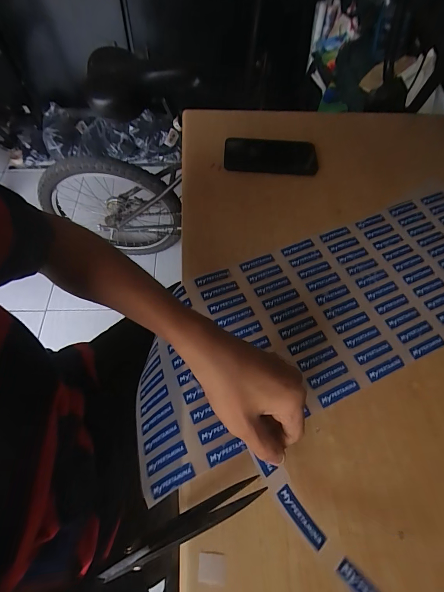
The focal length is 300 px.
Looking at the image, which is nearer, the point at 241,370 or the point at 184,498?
the point at 241,370

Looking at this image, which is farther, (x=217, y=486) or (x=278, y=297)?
(x=278, y=297)

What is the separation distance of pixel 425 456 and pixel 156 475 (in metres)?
0.269

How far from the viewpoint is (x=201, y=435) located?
303 millimetres

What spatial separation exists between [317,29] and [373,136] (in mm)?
1126

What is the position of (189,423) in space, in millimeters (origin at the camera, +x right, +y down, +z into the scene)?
(-33, 130, 310)

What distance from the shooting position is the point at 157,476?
0.299 m

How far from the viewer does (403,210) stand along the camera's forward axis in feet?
1.557

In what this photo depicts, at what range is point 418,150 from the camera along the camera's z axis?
1.810ft

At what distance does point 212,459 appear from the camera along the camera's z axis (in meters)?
0.293

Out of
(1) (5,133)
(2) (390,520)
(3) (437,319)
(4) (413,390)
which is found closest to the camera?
(2) (390,520)

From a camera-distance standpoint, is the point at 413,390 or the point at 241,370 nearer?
the point at 241,370

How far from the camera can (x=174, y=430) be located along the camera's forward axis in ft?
1.025

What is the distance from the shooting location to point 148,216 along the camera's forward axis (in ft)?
3.616

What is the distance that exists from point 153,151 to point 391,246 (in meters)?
1.413

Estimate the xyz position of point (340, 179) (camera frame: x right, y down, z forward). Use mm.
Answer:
(200, -196, 514)

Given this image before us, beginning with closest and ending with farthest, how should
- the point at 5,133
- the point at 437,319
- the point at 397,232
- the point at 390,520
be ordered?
the point at 390,520, the point at 437,319, the point at 397,232, the point at 5,133

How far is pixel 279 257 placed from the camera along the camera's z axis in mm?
419

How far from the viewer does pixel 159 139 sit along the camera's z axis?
1.497 metres

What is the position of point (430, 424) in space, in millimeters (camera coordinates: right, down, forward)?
(220, 135, 321)

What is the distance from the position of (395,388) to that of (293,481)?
0.151m

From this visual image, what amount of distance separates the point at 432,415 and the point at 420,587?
149mm

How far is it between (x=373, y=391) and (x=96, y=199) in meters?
1.019
